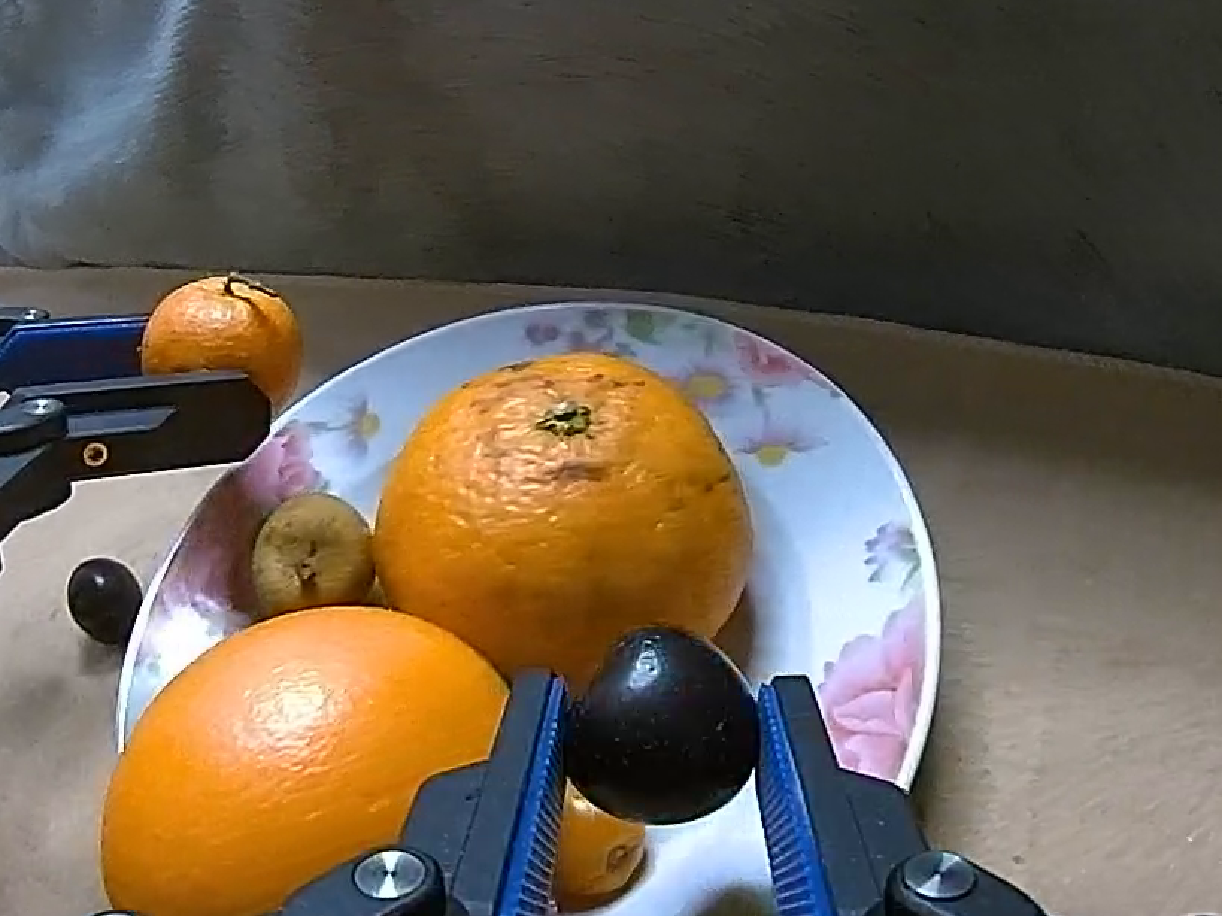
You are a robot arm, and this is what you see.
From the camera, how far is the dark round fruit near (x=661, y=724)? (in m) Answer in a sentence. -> The camera sees the dark round fruit near (x=661, y=724) at a depth of 0.112 metres.
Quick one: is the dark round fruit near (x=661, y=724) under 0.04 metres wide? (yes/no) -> yes
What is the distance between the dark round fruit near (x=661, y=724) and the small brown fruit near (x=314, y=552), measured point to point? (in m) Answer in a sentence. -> As the crow flies, the dark round fruit near (x=661, y=724) to the small brown fruit near (x=314, y=552) is 0.092 metres.
